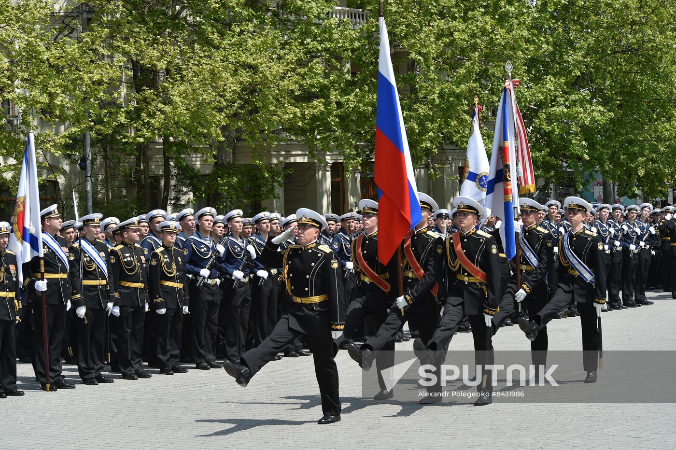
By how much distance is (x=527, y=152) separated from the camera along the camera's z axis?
15312 mm

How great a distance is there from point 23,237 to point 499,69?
19693mm

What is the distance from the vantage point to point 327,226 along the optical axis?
9.75 meters

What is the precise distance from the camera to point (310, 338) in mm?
9273

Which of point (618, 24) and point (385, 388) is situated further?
point (618, 24)

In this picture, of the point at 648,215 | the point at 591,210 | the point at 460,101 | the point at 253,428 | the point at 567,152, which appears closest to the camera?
the point at 253,428

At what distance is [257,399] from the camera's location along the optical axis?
10562 mm

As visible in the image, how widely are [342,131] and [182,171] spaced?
16.0 ft

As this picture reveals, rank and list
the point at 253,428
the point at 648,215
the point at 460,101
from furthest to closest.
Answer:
the point at 460,101 → the point at 648,215 → the point at 253,428

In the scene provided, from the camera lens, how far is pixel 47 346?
11.5m

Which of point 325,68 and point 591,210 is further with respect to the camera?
point 325,68

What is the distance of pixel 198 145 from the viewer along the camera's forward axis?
2464 centimetres

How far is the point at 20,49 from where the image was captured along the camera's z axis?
20438 millimetres

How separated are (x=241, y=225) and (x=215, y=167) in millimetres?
14099

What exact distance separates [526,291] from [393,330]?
1898 mm

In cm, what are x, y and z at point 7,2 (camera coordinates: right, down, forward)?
(-707, -476, 2045)

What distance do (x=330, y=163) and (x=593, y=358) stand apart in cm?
2321

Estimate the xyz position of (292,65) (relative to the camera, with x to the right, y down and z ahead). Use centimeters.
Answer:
(-121, -426, 2555)

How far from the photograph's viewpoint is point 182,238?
13742 mm

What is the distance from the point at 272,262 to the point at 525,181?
658 cm

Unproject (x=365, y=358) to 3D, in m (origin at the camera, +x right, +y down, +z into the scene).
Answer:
(0.27, 1.32, 9.46)

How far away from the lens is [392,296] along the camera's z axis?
33.9 ft

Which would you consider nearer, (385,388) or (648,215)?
(385,388)
